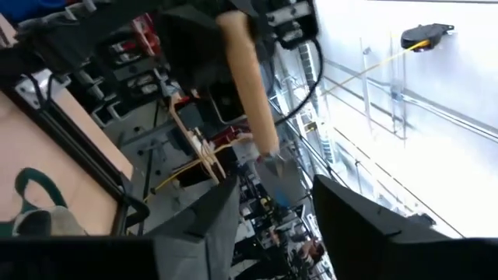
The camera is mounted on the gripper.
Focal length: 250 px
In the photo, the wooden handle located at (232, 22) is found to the left of the gripper.
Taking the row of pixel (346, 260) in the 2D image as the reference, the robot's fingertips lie above it.
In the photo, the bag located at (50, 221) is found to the left of the gripper.
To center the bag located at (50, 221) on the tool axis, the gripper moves 22.0 centimetres left and 11.4 centimetres down.
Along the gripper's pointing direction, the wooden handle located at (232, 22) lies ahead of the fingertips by 5.4 centimetres.
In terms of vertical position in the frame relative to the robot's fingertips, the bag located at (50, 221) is further down.
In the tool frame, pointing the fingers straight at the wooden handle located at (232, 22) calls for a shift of 2.1 centimetres left and 6.9 centimetres up.
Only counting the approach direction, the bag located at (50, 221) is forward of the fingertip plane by 11.6 centimetres.
